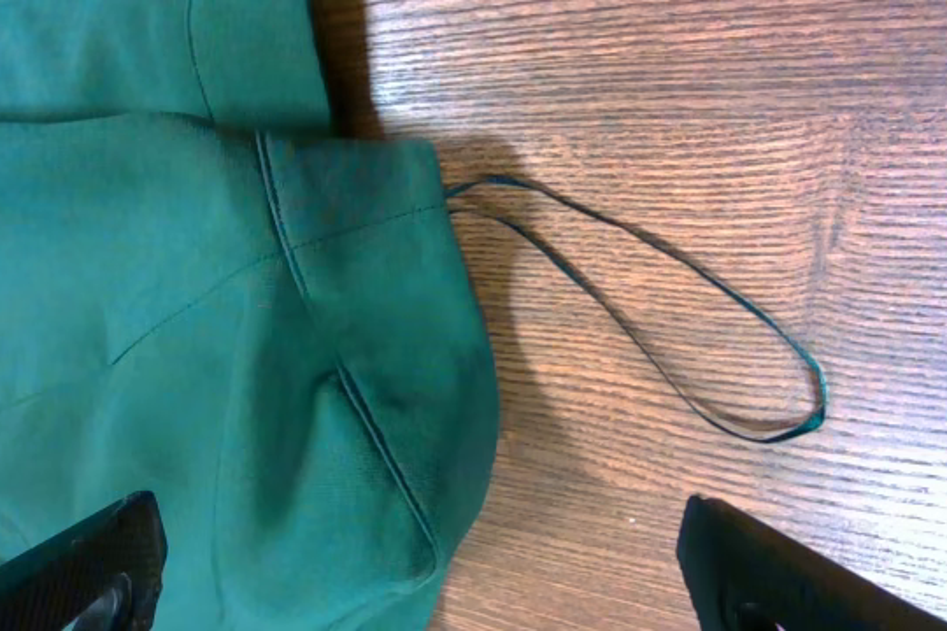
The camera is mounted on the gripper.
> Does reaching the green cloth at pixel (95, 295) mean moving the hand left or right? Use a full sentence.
The lateral correction needed for the green cloth at pixel (95, 295) is to the left.
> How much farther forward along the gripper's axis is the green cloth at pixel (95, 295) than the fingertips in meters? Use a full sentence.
The approach depth from the fingertips to the green cloth at pixel (95, 295) is about 0.12 meters.
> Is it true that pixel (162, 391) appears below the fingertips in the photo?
No.
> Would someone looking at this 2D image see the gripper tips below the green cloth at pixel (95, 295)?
Yes.
